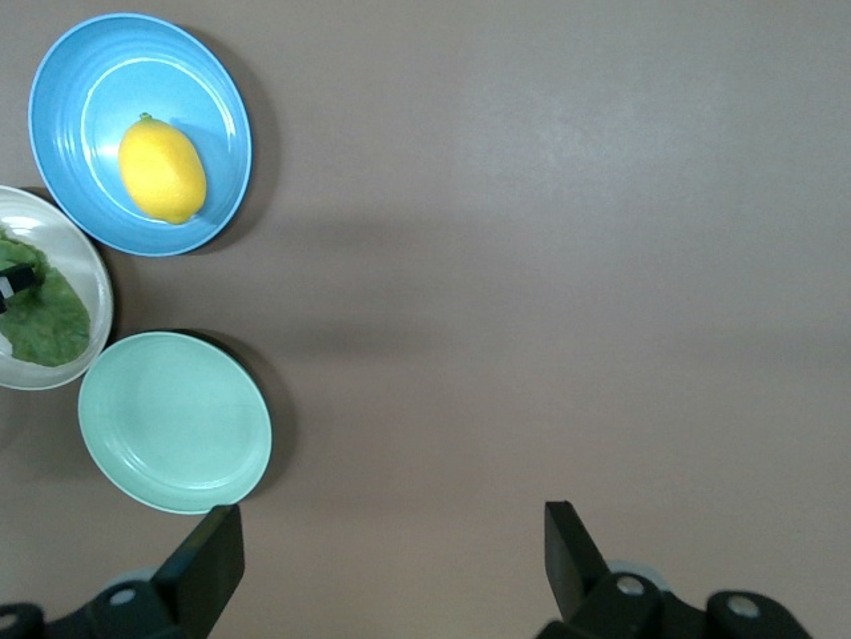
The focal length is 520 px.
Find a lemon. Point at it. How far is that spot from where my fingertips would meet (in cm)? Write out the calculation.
Where the fingertips would meet: at (394, 509), depth: about 16.4 cm
Lemon: at (161, 169), depth: about 40.7 cm
Forward = object depth - fingertip depth = 40.7 - 16.4 = 24.3 cm
Right of the fingertips: about -20.2 cm
Down from the fingertips: about -18.1 cm
Distance = sqrt(forward^2 + right^2 + down^2) = sqrt(24.3^2 + (-20.2)^2 + (-18.1)^2) = 36.4 cm
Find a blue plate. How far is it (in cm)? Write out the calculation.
Location: (80, 80)
Opposite edges: (29, 135), (250, 135)
Size in pixels = 250 - 29 = 221 px
Actual size: about 19.6 cm
Distance = focal length * actual size / size in pixels = 520 * 19.6 / 221 = 46.1 cm
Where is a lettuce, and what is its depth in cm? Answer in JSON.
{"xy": [45, 320], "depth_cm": 49.9}
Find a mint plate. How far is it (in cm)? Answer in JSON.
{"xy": [172, 421], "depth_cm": 52.5}
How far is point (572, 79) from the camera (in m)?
0.42
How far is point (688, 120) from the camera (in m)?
0.43
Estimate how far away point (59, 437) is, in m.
0.55
